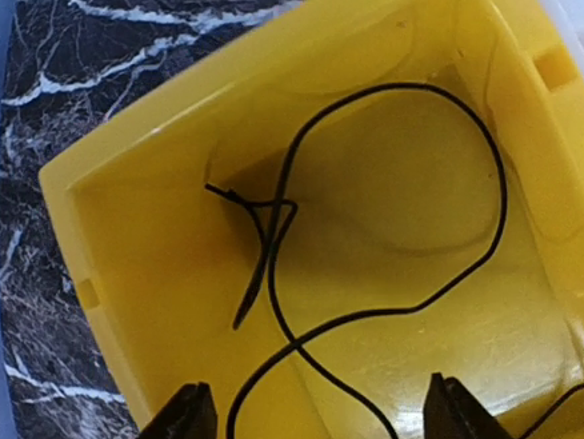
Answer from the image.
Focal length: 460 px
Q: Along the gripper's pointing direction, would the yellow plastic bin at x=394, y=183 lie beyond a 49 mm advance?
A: yes
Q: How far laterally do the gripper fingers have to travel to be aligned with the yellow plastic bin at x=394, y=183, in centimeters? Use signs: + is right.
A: +2.6
